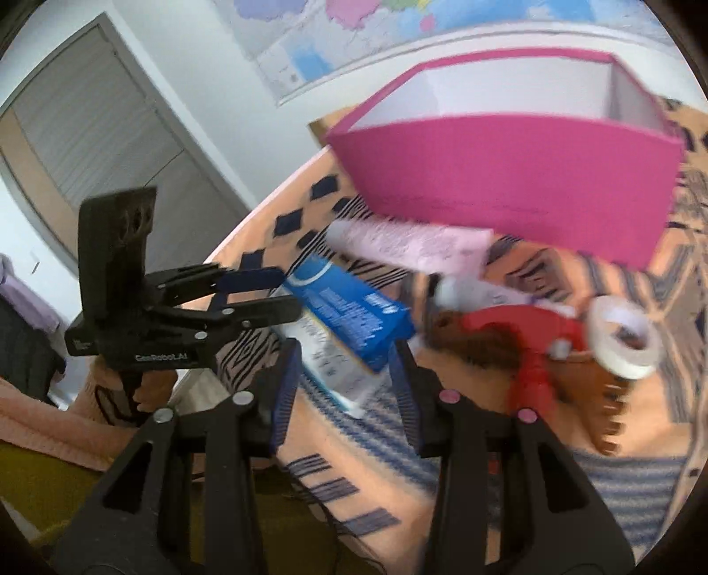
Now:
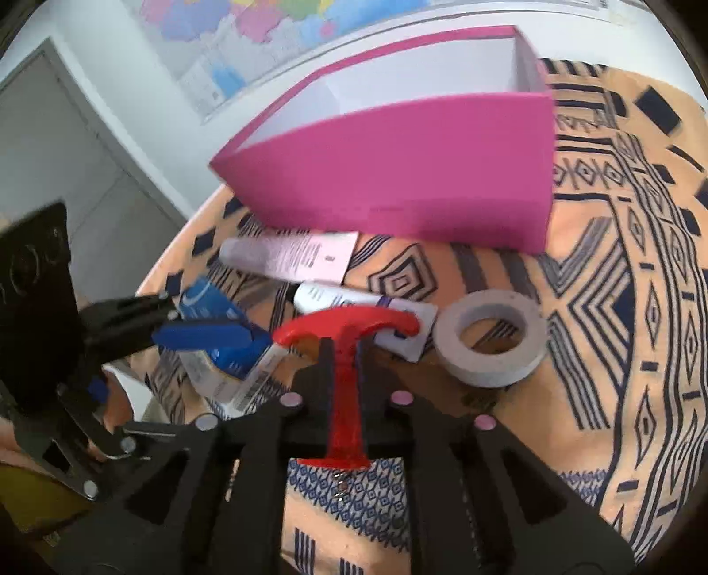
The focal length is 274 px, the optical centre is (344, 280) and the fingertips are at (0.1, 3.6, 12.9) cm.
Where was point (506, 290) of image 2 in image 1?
[626, 298]
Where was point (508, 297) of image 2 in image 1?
[626, 304]
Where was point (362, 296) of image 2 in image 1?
[512, 293]
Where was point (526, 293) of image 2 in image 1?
[637, 302]
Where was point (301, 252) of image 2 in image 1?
[434, 242]
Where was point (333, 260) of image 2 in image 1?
[469, 255]
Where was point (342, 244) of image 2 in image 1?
[476, 240]
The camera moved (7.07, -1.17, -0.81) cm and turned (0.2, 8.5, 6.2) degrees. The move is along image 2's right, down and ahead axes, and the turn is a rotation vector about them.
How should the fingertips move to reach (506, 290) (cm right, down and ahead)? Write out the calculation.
In image 1: (626, 298)
Lens distortion: too large to triangulate
Depth ≈ 13.2 cm
Right of the camera ≈ 8.9 cm
Down from the camera ≈ 0.6 cm
Offset = (right, down, depth) - fingertips = (8.9, 0.6, 13.2) - (0.1, 3.6, 12.9) = (8.8, -3.0, 0.3) cm
Between the fingers? no
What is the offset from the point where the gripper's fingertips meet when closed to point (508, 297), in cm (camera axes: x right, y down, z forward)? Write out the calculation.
In image 1: (626, 304)
Lens distortion: too large to triangulate
Depth ≈ 12.9 cm
Right of the camera ≈ 8.9 cm
Down from the camera ≈ 0.9 cm
Offset = (right, down, depth) - fingertips = (8.9, 0.9, 12.9) - (0.1, 3.6, 12.9) = (8.8, -2.7, 0.0) cm
Between the fingers? no
